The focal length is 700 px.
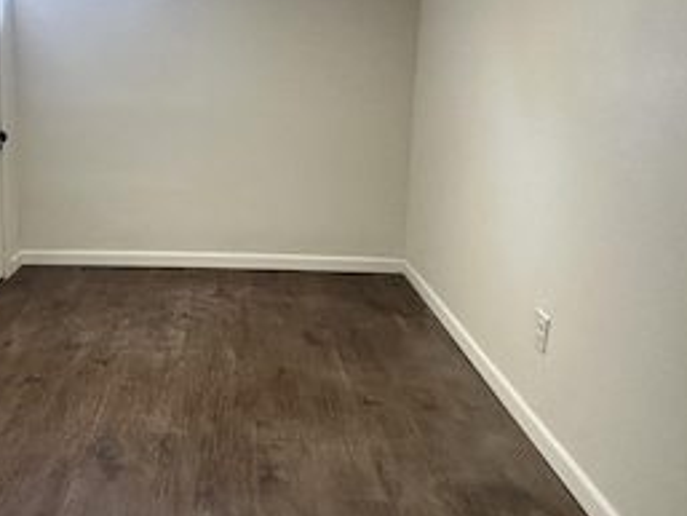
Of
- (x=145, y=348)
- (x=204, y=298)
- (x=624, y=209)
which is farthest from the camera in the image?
(x=204, y=298)

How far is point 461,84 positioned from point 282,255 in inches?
67.2

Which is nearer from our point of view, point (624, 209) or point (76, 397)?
point (624, 209)

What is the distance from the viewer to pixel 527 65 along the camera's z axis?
285cm

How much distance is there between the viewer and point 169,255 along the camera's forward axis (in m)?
4.57

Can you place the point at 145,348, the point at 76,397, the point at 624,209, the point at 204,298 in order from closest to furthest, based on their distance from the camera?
the point at 624,209 → the point at 76,397 → the point at 145,348 → the point at 204,298

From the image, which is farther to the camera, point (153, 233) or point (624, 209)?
point (153, 233)

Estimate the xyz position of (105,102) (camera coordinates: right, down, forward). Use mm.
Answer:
(-1551, -1001, 4201)

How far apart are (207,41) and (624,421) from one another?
3106 millimetres

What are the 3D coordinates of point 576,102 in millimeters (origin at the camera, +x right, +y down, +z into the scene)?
(748, -540, 2476)

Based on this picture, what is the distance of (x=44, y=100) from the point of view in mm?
4122

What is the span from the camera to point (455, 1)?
3.66 meters

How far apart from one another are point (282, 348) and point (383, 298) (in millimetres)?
1021

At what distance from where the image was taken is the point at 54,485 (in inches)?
89.6

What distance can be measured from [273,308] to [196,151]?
1177mm

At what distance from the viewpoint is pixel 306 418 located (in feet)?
9.49

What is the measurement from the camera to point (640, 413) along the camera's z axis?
2.19 meters

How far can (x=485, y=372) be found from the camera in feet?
11.1

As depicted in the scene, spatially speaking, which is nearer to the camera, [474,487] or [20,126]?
[474,487]

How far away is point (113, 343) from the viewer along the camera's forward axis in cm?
337

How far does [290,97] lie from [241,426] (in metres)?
2.33

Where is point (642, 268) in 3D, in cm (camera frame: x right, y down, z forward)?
(79, 1, 214)

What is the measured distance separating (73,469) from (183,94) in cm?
260
